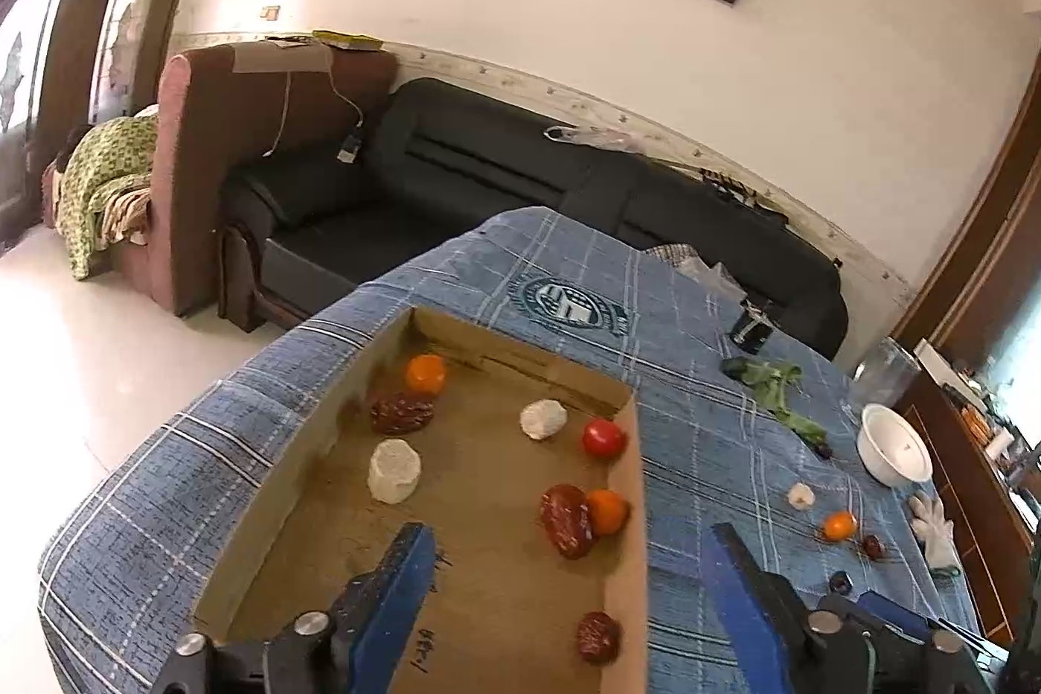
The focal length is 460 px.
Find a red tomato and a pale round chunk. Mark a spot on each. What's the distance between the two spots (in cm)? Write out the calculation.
Red tomato: pixel (605, 437), depth ≈ 35.0 cm
Pale round chunk: pixel (395, 471), depth ≈ 24.6 cm
Offset across the image ≈ 12.7 cm
Depth offset = 35.0 - 24.6 = 10.4 cm
Straight-line distance = √(offset across the image² + depth offset²) = √(12.7² + 10.4²) = 16.4 cm
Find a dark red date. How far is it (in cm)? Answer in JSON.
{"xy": [401, 413], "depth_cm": 28.6}
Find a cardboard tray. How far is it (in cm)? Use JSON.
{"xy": [637, 576], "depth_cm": 25.0}
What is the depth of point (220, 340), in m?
1.172
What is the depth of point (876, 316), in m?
1.518
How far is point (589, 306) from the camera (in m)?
0.563
